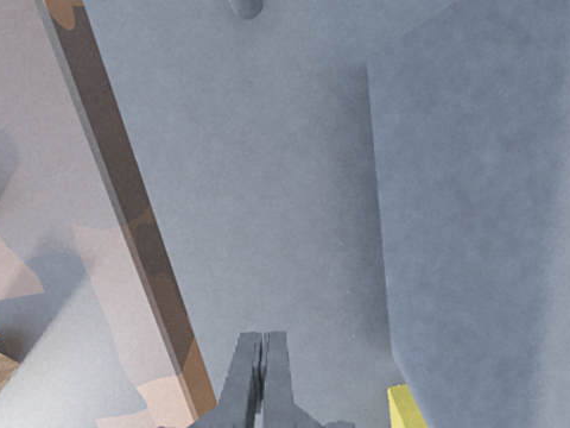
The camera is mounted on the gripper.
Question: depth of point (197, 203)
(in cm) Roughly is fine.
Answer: 96

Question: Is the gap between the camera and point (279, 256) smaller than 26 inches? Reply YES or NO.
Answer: NO

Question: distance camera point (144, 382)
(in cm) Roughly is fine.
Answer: 15

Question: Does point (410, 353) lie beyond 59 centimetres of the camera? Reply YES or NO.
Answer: YES

